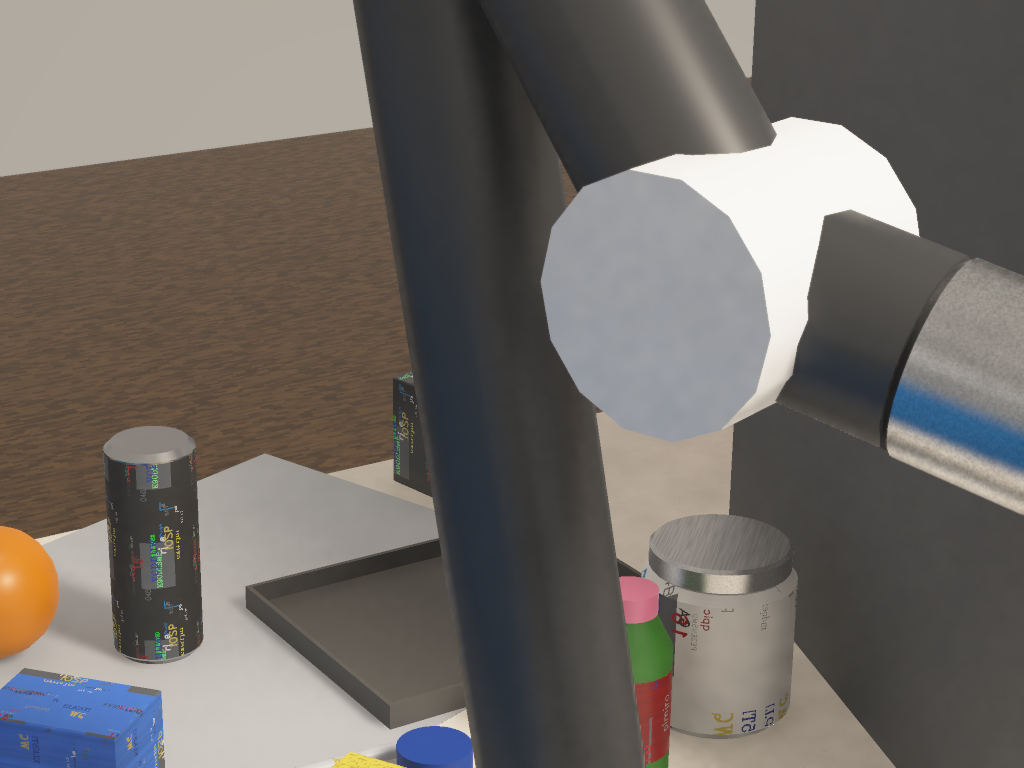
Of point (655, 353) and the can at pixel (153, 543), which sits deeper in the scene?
the can at pixel (153, 543)
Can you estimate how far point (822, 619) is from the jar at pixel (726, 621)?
0.12 metres
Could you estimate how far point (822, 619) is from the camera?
1.27 metres
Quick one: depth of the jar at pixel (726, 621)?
1.17 metres
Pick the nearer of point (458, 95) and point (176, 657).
point (458, 95)
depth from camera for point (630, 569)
1.38 metres
